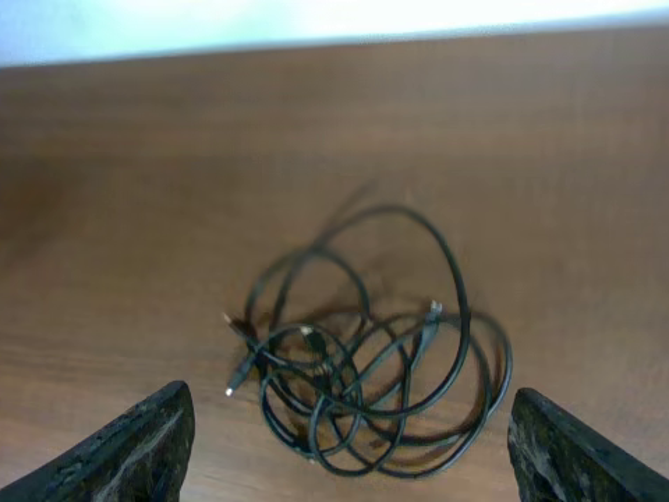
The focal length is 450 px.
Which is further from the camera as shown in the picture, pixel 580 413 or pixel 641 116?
pixel 641 116

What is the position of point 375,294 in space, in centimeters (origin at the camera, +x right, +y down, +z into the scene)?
(4.0, 4.2, 43.3)

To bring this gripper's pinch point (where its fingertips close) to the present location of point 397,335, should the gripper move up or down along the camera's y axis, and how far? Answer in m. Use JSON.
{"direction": "down", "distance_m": 0.043}

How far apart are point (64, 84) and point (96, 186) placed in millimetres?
188

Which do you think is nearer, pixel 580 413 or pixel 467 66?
pixel 580 413

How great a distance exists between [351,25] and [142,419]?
0.518 metres

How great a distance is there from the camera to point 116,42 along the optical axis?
0.602 meters

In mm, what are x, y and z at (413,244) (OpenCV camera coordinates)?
(76, -6, 435)

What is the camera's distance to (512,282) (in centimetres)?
39.9

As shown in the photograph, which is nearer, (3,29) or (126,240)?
(126,240)

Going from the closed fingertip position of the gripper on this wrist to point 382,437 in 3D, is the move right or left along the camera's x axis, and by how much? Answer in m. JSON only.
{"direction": "right", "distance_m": 0.038}

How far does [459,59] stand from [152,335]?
441 mm

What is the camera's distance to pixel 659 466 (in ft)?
1.084

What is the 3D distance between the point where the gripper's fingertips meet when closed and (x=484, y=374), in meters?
0.323

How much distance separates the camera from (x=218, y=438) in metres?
0.439

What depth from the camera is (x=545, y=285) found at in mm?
390

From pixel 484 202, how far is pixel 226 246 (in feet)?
0.893

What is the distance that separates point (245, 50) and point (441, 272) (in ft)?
1.221

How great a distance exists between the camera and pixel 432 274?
42.2cm

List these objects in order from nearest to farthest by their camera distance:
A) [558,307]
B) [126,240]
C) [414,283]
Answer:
[558,307], [414,283], [126,240]

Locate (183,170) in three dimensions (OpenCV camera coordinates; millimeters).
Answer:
(-178, -95, 543)

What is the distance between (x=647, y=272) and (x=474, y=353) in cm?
16.0

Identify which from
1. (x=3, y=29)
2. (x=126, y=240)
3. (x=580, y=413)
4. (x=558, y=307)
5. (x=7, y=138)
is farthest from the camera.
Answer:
(x=7, y=138)

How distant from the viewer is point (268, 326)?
456mm

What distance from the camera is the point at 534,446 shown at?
81 mm

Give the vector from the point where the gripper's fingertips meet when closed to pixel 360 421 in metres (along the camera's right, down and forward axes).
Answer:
(0.019, 0.118, 0.308)

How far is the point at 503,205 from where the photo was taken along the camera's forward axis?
42.0cm
